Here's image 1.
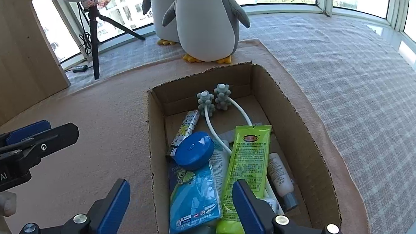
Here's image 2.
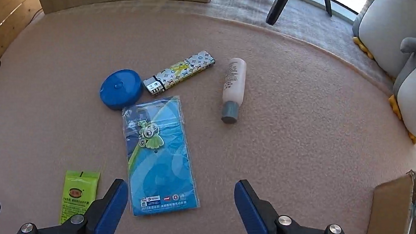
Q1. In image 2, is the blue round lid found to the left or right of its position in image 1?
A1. left

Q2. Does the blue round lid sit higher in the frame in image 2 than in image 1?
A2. yes

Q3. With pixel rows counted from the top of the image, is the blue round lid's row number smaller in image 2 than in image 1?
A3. yes

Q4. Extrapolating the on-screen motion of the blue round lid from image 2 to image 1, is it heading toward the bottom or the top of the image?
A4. the bottom

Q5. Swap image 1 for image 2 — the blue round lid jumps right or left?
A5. left

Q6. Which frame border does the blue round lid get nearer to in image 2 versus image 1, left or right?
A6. left

